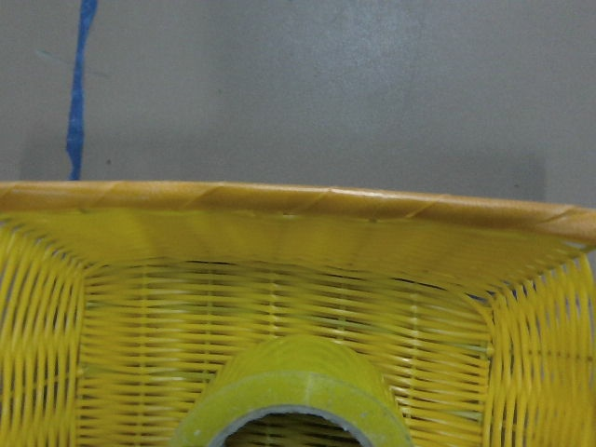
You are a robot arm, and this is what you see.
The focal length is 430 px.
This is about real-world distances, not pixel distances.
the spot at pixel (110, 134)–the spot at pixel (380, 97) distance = 15.5 centimetres
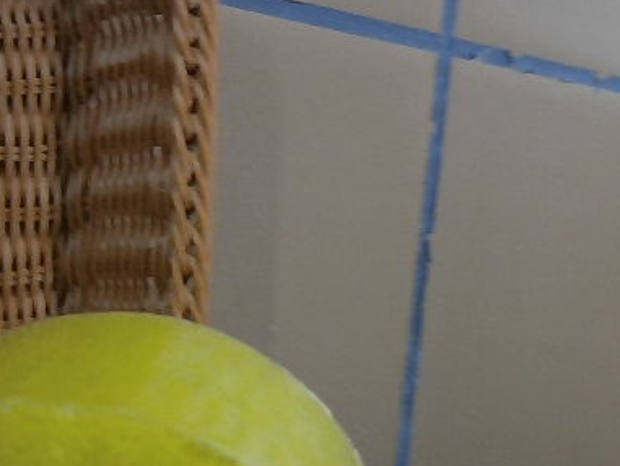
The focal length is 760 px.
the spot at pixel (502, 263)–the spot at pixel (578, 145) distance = 9.2 centimetres
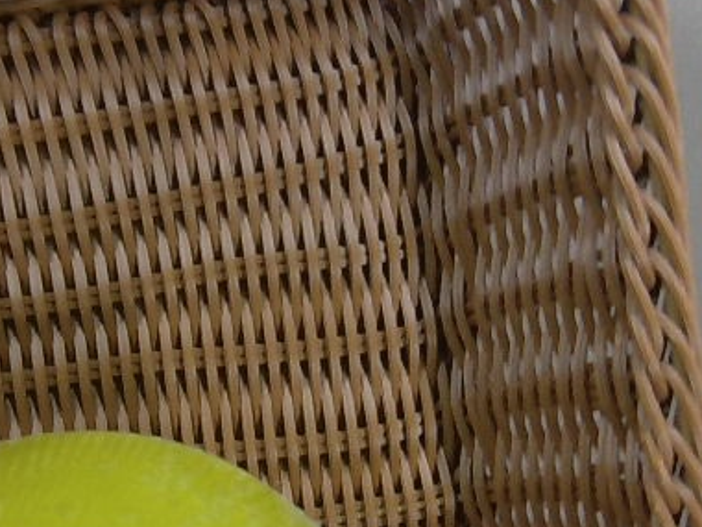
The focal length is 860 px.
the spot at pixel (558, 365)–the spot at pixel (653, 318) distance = 2.5 centimetres
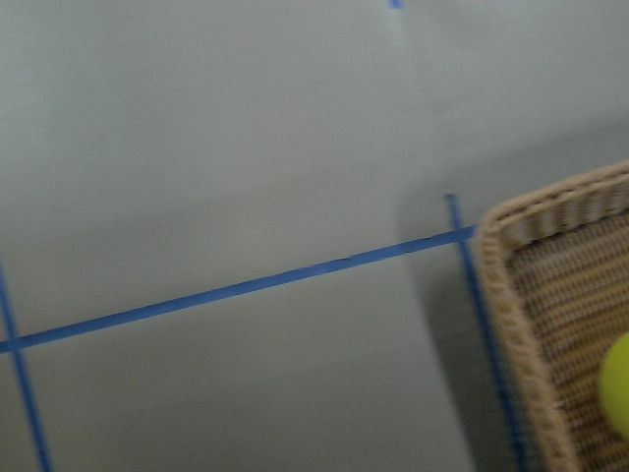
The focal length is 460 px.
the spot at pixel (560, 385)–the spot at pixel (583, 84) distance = 26.0 centimetres
